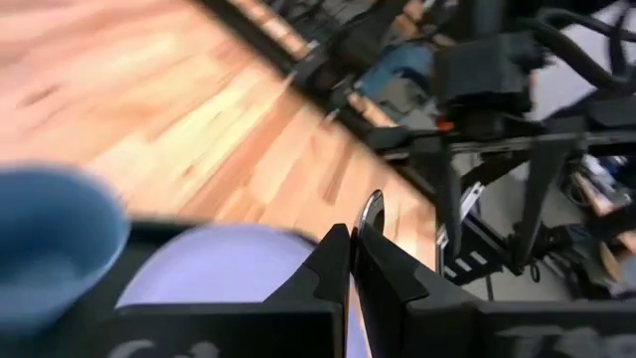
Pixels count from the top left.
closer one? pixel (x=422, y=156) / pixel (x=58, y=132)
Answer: pixel (x=422, y=156)
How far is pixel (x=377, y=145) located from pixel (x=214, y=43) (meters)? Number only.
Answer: 0.419
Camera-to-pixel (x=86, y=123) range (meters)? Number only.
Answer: 0.339
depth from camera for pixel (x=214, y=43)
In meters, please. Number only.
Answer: 0.556
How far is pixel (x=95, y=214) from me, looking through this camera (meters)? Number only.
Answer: 0.220
